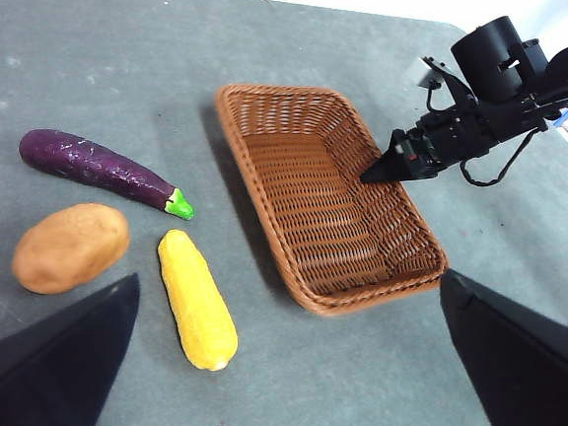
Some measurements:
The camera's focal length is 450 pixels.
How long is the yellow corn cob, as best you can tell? ~5.2 in.
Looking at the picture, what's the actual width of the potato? ~2.3 in.
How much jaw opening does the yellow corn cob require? ~1.7 in.
